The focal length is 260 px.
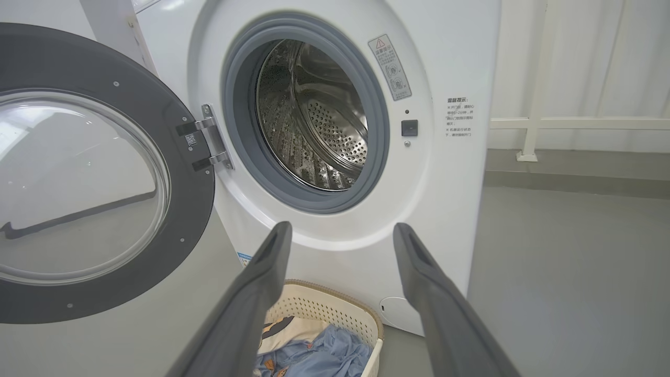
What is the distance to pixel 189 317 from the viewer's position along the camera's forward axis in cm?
74.2

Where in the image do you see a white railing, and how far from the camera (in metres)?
(576, 124), 0.939 metres

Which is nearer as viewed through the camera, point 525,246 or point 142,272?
point 142,272

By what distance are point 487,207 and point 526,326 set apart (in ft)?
1.634

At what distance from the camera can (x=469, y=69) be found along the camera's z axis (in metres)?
0.279

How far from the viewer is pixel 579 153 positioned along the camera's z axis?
102.2cm

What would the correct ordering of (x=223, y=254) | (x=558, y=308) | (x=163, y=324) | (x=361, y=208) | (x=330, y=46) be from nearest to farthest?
(x=330, y=46), (x=361, y=208), (x=558, y=308), (x=163, y=324), (x=223, y=254)

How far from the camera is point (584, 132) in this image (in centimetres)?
100.3

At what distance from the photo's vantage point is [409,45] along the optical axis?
306 mm

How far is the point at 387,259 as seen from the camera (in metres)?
0.477

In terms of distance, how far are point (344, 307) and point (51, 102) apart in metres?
0.597

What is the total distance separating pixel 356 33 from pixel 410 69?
86mm

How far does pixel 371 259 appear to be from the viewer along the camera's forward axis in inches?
19.56

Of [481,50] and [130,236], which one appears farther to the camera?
[130,236]

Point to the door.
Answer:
[183, 209]

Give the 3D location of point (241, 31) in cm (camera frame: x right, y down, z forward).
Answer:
(-14.5, -28.1, 41.3)

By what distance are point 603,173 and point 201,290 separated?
4.748 ft

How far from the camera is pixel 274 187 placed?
555 millimetres

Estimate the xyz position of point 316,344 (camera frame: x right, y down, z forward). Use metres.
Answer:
(-0.033, 0.285, 0.528)
